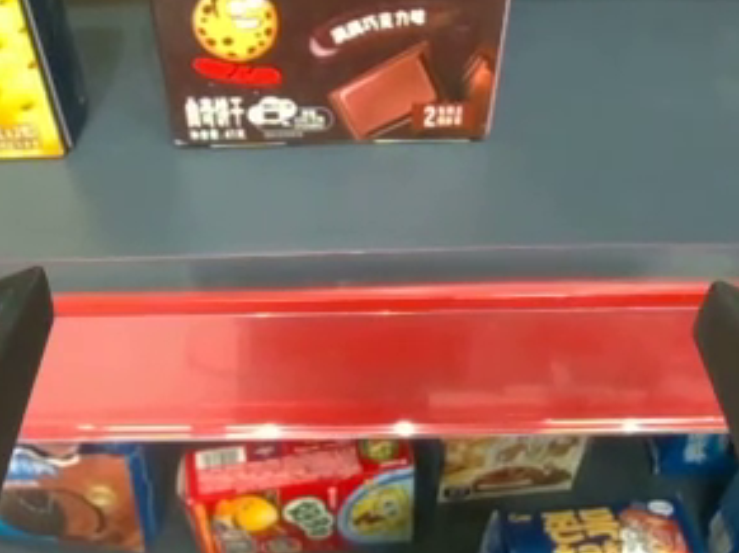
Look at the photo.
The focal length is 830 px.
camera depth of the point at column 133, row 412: 20.1 cm
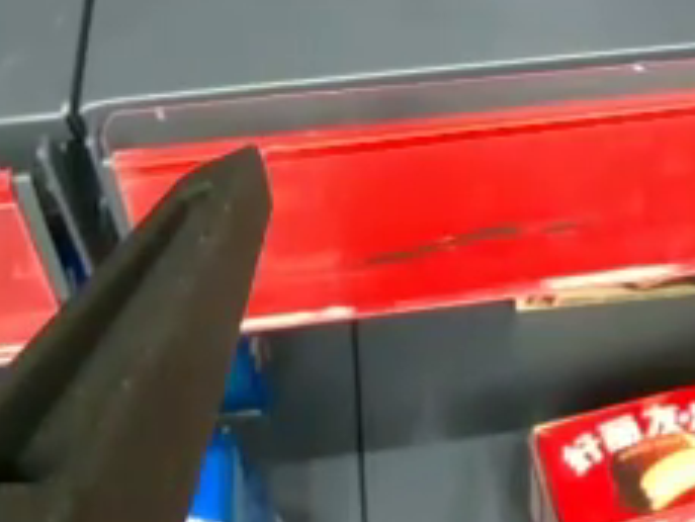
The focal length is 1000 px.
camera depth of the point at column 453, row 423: 57.4 cm
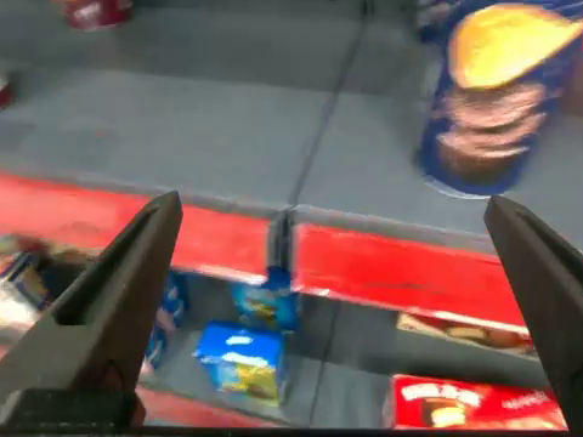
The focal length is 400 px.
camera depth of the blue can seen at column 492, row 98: 19.0 cm
